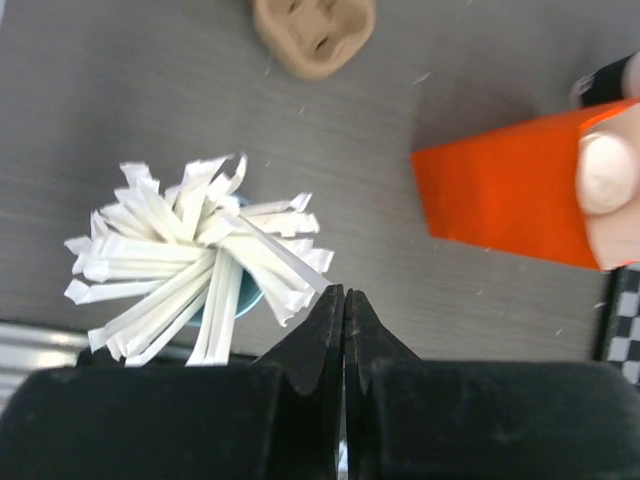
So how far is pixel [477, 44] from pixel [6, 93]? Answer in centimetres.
53 cm
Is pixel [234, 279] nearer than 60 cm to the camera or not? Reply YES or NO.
YES
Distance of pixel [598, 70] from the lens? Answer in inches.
22 in
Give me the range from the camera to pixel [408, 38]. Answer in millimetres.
523 mm
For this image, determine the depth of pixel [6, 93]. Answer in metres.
0.43 m
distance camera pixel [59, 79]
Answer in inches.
17 in
